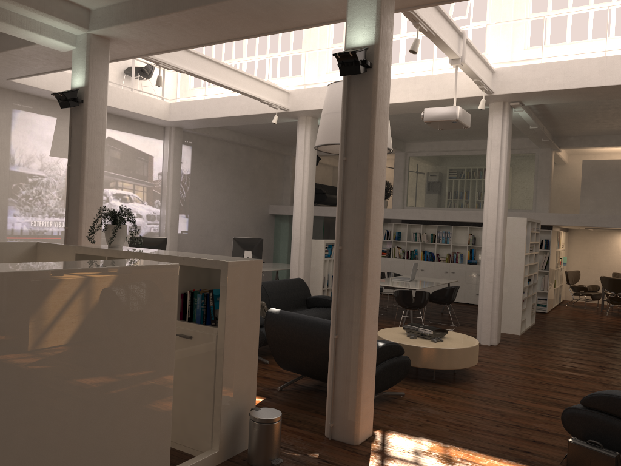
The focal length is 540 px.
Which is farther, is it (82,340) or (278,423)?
(278,423)

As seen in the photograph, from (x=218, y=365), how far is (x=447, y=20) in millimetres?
6005

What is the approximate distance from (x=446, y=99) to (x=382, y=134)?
227 inches

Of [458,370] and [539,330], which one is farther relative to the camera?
[539,330]

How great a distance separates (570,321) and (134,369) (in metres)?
13.6

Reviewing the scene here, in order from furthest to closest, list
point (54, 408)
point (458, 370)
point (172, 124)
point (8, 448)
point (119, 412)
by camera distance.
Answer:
point (172, 124), point (458, 370), point (119, 412), point (54, 408), point (8, 448)

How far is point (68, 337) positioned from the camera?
3.65 meters

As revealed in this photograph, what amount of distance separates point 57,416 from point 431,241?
50.7 ft

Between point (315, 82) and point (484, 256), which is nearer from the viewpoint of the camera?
point (484, 256)

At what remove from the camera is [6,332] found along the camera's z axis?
329 centimetres

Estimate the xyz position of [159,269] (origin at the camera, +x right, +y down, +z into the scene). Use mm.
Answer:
(-1213, 294, 4311)

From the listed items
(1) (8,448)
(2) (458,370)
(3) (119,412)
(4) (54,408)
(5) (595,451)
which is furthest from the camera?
(2) (458,370)

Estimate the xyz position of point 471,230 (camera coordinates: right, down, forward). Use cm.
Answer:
(523, -7, 1748)

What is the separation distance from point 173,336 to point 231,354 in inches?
32.2

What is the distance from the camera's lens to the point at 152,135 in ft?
51.6

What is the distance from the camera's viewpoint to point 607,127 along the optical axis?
47.6ft

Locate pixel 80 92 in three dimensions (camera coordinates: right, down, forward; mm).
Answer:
(-3465, -2119, 8119)

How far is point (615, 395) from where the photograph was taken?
517 centimetres

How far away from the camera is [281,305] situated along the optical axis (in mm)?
10646

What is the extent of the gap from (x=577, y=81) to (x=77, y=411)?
31.4 feet

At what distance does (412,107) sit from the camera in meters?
11.9

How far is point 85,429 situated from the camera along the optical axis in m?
3.81

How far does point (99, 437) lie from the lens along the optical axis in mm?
3904
